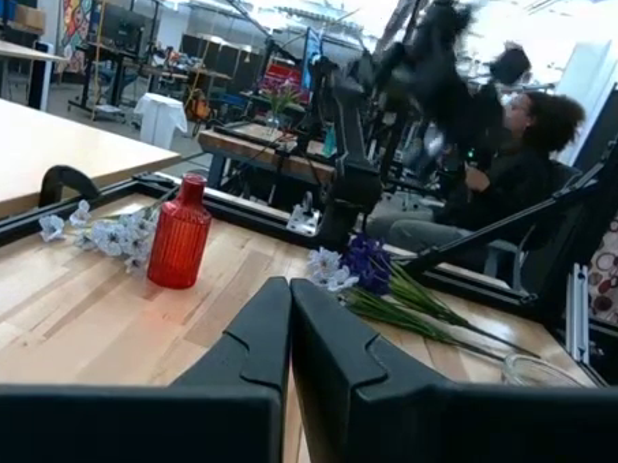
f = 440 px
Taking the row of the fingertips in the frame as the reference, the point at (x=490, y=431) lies below it.
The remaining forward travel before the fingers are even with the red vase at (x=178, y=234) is 14 in.
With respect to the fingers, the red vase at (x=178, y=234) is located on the left.
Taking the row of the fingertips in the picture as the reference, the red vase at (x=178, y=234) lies above it.
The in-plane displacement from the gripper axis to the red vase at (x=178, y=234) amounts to 4 in left and 5 in down.
